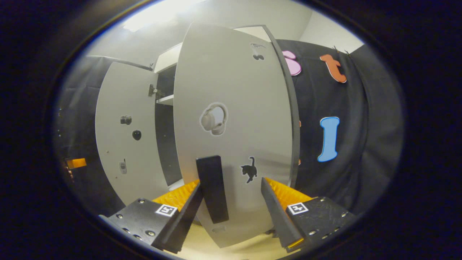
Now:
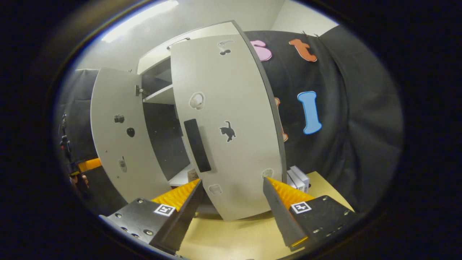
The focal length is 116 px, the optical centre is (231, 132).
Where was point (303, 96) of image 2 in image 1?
[326, 121]
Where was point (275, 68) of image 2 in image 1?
[302, 86]
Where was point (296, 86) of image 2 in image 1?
[320, 110]
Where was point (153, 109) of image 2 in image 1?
[167, 111]
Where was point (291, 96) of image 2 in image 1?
[314, 121]
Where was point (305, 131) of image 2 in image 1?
[319, 159]
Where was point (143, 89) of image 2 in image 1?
[158, 89]
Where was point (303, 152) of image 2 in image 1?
[311, 179]
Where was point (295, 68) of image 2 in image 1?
[323, 88]
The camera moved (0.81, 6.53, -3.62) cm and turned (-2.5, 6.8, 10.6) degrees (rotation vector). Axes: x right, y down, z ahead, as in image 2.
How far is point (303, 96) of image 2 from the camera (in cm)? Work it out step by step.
Same point in image 1: (326, 121)
Lens distortion: too large to triangulate
Depth: about 58.8 cm
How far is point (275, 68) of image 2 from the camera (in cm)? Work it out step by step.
Same point in image 1: (302, 86)
Lens distortion: too large to triangulate
Depth: about 58.3 cm
